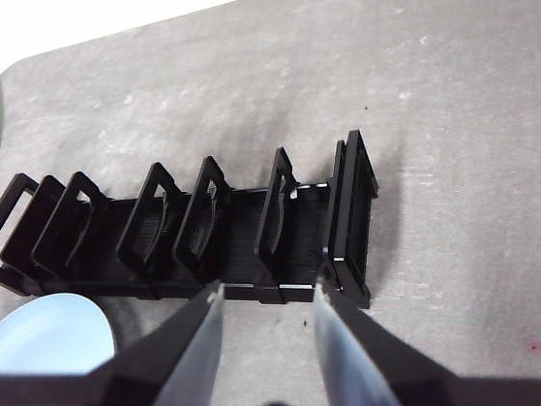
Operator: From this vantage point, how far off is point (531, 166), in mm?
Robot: The distance from the camera to point (531, 166) is 356 mm.
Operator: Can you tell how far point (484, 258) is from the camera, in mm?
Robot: The range from the camera to point (484, 258) is 329 mm.
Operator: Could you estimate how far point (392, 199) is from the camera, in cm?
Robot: Point (392, 199) appears at a camera distance of 38.9 cm.
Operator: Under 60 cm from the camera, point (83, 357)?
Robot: Yes.
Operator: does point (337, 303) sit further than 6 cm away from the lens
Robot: Yes.
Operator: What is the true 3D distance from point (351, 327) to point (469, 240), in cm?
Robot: Point (469, 240) lies at a distance from point (351, 327) of about 27.9 cm.
